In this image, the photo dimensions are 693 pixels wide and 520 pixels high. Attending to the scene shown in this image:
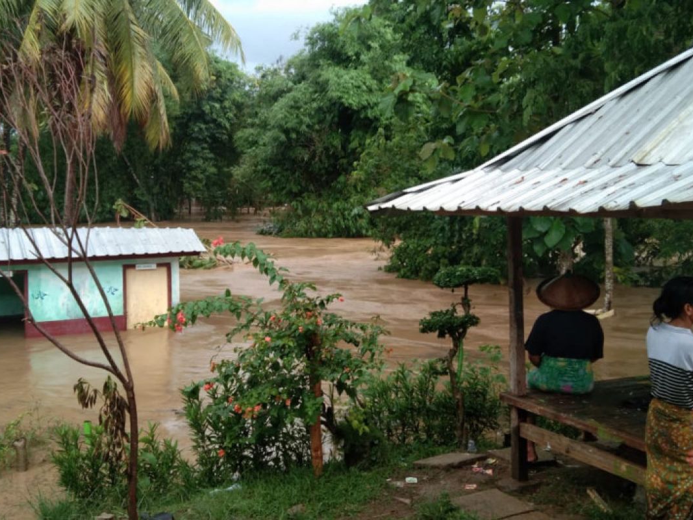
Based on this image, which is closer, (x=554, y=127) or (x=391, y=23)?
(x=554, y=127)

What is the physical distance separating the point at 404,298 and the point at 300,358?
42.7ft

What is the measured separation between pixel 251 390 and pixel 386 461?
52.8 inches

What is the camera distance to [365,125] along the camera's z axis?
30.9 meters

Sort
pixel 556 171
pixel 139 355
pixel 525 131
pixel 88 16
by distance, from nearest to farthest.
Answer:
pixel 556 171 → pixel 525 131 → pixel 139 355 → pixel 88 16

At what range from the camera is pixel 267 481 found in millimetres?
5406

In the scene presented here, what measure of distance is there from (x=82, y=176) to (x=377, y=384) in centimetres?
360

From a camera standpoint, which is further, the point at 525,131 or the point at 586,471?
the point at 525,131

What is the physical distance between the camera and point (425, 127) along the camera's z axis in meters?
15.6

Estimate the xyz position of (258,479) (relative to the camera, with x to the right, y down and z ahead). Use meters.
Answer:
(-0.67, 1.66, 5.46)

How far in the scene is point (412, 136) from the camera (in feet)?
60.1

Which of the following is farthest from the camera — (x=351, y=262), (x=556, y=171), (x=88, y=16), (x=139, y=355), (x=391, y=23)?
(x=351, y=262)

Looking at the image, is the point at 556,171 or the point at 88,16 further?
the point at 88,16

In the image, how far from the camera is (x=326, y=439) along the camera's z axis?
22.2ft

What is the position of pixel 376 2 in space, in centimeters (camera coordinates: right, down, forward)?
(29, -247, 693)

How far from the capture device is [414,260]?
20891mm

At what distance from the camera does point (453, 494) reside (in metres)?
4.95

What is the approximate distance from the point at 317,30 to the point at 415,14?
22.6m

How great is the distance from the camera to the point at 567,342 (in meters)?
5.02

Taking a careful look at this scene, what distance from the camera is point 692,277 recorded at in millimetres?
3733

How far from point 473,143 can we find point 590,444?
3.58 m

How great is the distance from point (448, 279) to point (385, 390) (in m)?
1.17

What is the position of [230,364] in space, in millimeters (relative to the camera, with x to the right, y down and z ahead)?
(-865, 785, 5388)
